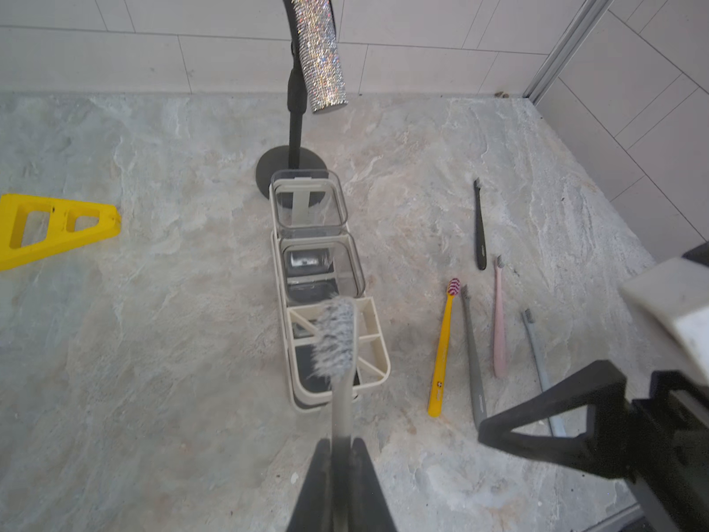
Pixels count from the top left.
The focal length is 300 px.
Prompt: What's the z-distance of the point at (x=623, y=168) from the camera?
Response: 63.3 cm

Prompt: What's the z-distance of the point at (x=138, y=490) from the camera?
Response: 25.0 cm

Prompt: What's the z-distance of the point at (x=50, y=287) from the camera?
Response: 31.2 cm

